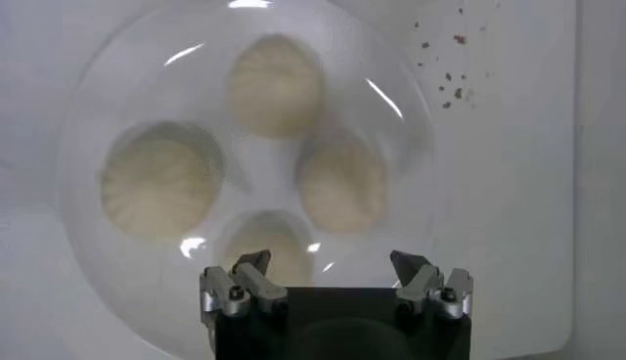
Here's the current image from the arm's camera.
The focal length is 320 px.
[request] the baozi seen at (337, 183), width
[reply] Approx. 85 mm
[request] Camera distance of the baozi seen at (337, 183)?
[reply] Approx. 306 mm
